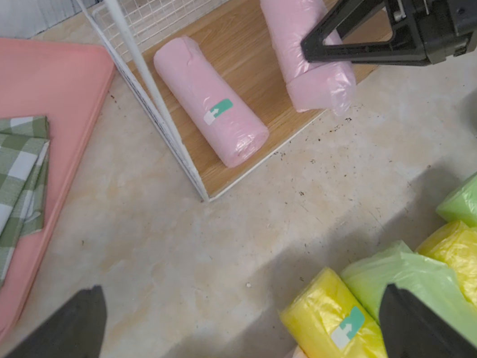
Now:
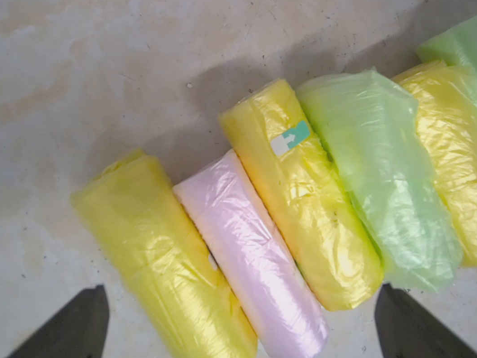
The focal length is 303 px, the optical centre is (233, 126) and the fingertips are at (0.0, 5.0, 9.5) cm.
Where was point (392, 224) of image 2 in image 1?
out of view
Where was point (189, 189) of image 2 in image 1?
out of view
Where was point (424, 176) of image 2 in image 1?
out of view
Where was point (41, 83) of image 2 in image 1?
[129, 309]
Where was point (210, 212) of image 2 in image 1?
out of view
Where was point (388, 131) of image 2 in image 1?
[434, 307]
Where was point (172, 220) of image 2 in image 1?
out of view
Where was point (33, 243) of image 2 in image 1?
out of view
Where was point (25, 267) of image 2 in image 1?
out of view
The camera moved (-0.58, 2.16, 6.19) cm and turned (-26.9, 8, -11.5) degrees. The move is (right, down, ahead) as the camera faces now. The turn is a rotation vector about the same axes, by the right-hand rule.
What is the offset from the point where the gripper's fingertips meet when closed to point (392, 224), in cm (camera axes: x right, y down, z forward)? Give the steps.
In image 1: out of view, so can't triangulate
Estimated depth: about 17.4 cm
Right of the camera: about 9.1 cm
Down from the camera: about 5.2 cm
From the fingertips = (right, down, depth) - fingertips = (9.1, 5.2, 17.4) - (0.0, 5.0, 9.5) = (9.1, 0.2, 7.9) cm
Between the fingers? no
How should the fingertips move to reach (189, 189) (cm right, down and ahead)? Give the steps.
In image 1: out of view, so can't triangulate
Estimated depth: about 18.0 cm
Right of the camera: about -2.6 cm
Down from the camera: about 3.5 cm
From the fingertips = (right, down, depth) - fingertips = (-2.6, 3.5, 18.0) - (0.0, 5.0, 9.5) = (-2.6, -1.5, 8.5) cm
Between the fingers? no
